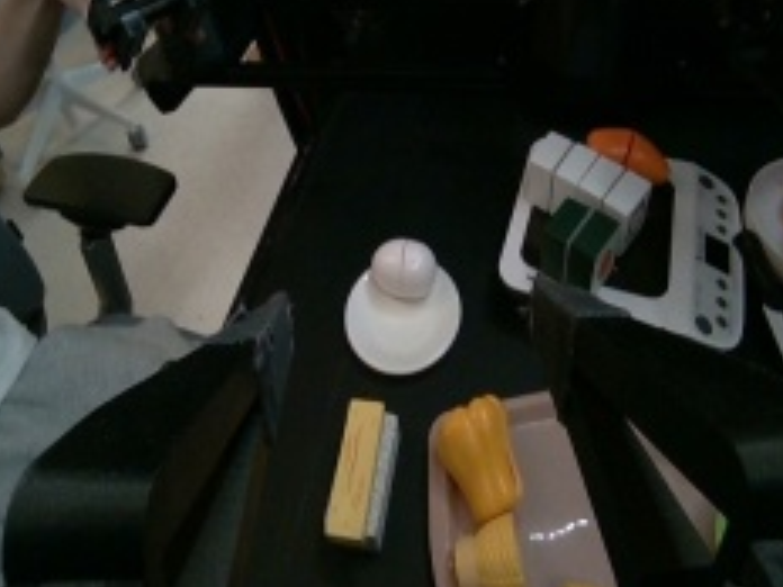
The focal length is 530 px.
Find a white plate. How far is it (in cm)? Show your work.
Position in the image: (399, 339)
Endpoints: (345, 327), (460, 317)
Size in the image = √((460 - 345)² + (327 - 317)²) = 115 px
True size ≈ 9.5 cm
Distance from the camera = focal length · true size / size in the image = 530 · 9.5 / 115 = 43.8 cm
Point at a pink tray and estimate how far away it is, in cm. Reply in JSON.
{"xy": [561, 538], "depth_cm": 33.5}
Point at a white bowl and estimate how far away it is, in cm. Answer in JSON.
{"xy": [771, 190], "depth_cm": 46.1}
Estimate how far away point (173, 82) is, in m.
0.696
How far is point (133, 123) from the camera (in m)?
1.802
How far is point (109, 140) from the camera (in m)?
1.821
